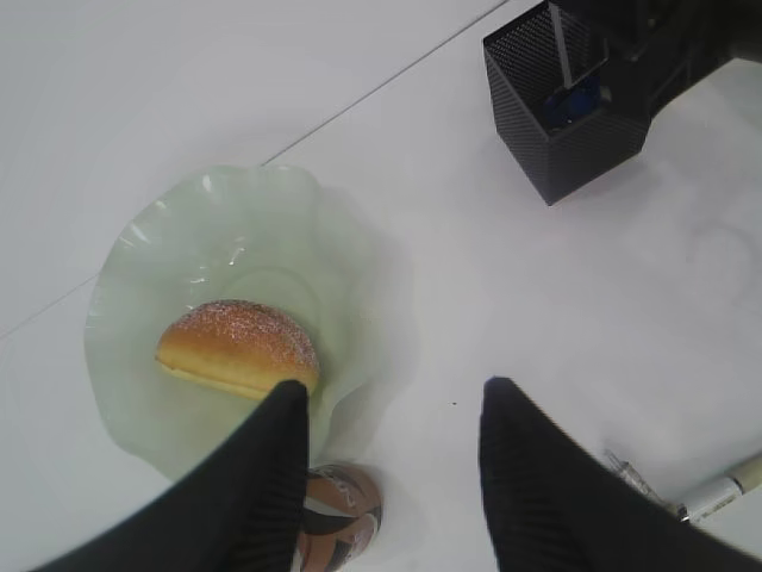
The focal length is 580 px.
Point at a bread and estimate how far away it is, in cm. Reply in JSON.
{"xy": [236, 346], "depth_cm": 37.2}
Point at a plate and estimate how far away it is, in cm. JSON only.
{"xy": [257, 235], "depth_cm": 44.3}
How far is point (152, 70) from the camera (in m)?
0.532
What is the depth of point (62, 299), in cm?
50.0
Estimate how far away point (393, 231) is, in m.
0.432
